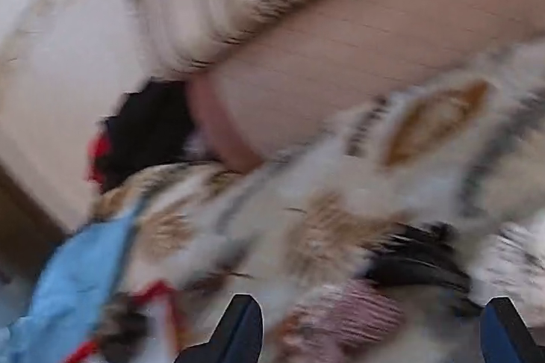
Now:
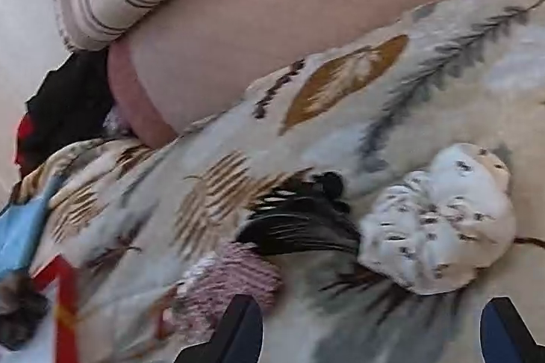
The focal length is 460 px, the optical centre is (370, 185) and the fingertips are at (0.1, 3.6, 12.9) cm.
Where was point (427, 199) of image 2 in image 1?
[526, 251]
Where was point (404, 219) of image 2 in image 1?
[506, 266]
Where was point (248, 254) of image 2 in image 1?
[371, 290]
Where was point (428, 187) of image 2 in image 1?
[526, 241]
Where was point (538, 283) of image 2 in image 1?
out of view
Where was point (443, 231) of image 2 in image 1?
[539, 278]
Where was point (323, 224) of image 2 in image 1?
[437, 266]
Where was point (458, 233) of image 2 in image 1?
out of view
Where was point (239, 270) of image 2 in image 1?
[366, 305]
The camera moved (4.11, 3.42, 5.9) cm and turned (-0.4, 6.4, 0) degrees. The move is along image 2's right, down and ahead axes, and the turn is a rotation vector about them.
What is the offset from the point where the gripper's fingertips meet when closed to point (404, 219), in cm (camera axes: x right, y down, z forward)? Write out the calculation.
In image 1: (506, 266)
Lens distortion: too large to triangulate
Estimated depth ≈ 23.7 cm
Right of the camera = (x - centre x) * depth / focal length = (404 - 370) * 23.7 / 460 = 1.8 cm
Down from the camera = (y - centre y) * depth / focal length = (219 - 185) * 23.7 / 460 = 1.8 cm
Offset = (right, down, depth) - fingertips = (1.8, 1.8, 23.7) - (0.1, 3.6, 12.9) = (1.7, -1.8, 10.8) cm
Would closing now pinch that exact spot? no
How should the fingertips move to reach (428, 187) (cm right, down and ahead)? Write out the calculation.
In image 1: (526, 241)
Lens distortion: small
Without the rotation = (526, 241) rotated by (0.4, -6.4, 0) degrees = (470, 236)
Parallax in y = 236 - 187 = 49 px
Pixels from centre = 236 - 185 = 51 px
Depth = (focal length * move down - pixels from centre * move ahead) / parallax = (460 * 3.42 - 51 * 5.9) / 49 = (1573.2 - 300.9) / 49 = 1272.3 / 49 = 26.0 cm
Right of the camera = (x - centre x) * depth / focal length = (428 - 370) * 26.0 / 460 = 3.3 cm
Down from the camera = (y - centre y) * depth / focal length = (187 - 185) * 26.0 / 460 = 0.1 cm
Offset = (right, down, depth) - fingertips = (3.3, 0.1, 26.0) - (0.1, 3.6, 12.9) = (3.2, -3.5, 13.1) cm
Would closing now pinch that exact spot? no
